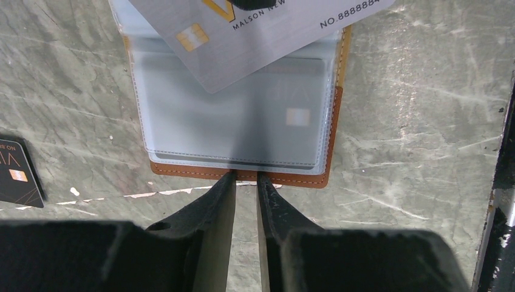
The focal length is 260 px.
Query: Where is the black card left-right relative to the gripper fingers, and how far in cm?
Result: left: 15.9 centimetres
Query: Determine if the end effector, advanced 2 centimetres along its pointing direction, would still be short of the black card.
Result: no
